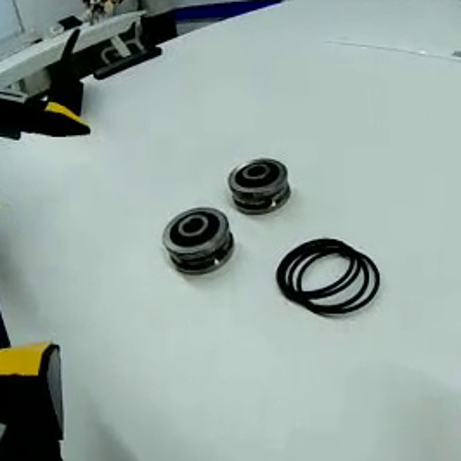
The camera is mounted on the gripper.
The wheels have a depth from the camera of 0.207m.
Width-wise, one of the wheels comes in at 0.038m.
